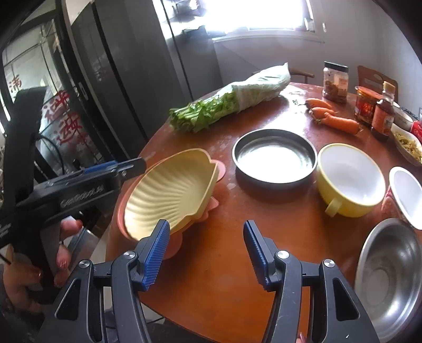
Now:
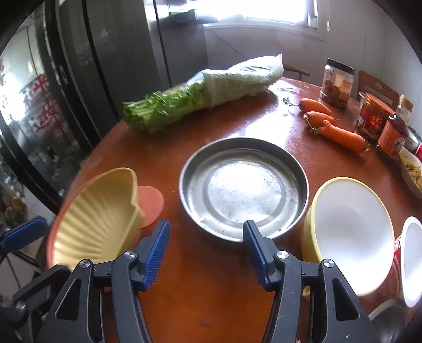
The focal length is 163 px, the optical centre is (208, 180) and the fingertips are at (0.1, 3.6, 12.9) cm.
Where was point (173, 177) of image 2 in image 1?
[224, 157]
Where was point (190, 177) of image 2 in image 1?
[237, 155]
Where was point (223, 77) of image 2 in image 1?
[246, 87]
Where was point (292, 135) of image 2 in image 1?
[302, 126]
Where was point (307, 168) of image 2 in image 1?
[315, 146]
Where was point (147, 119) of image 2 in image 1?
[194, 120]
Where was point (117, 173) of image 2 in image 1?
[183, 154]
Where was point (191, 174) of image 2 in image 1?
[237, 154]
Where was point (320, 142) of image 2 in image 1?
[324, 129]
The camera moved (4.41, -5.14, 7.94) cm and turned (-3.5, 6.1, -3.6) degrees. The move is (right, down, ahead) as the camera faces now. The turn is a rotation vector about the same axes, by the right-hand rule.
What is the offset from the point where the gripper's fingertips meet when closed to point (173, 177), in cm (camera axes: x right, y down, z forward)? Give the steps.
Same point in image 1: (224, 157)
Lens distortion: small
With the camera's turn undone = (224, 157) rotated by (3.5, -6.1, 3.6) degrees = (208, 147)
Parallax in x = 208 - 173 = 35 px
Pixels from centre = 208 - 208 = 0 px
Depth = (focal length · move right - pixels from centre · move ahead) / parallax = (163 · 4.41 - 0 · 7.94) / 35 = (718.83 - 0) / 35 = 718.83 / 35 = 20.5 cm
Right of the camera = (x - centre x) · depth / focal length = (173 - 208) · 20.5 / 163 = -4.4 cm
Down from the camera = (y - centre y) · depth / focal length = (177 - 180) · 20.5 / 163 = -0.4 cm
Offset = (right, down, depth) - fingertips = (-4.4, -0.4, 20.5) - (0.1, 3.6, 12.9) = (-4.5, -4.0, 7.6) cm
Between the fingers? no
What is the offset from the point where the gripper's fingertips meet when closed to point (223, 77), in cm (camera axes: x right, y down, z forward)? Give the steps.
Same point in image 1: (246, 87)
Lens distortion: too large to triangulate
Estimated depth ≈ 25.5 cm
Right of the camera ≈ 2.7 cm
Down from the camera ≈ -18.9 cm
Offset = (right, down, depth) - fingertips = (2.7, -18.9, 25.5) - (0.1, 3.6, 12.9) = (2.6, -22.5, 12.6) cm
Between the fingers? no
